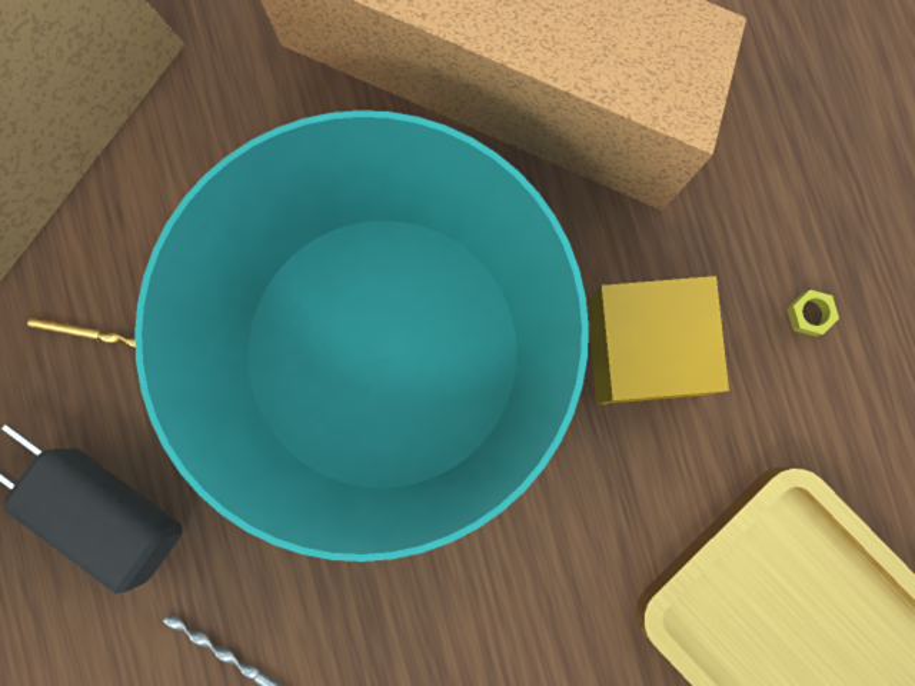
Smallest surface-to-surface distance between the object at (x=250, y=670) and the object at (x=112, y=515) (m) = 0.013
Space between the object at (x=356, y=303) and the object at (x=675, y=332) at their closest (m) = 0.014
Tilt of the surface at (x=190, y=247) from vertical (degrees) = 9
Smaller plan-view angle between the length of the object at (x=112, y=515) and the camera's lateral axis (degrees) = 35
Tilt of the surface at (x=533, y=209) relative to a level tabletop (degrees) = 83
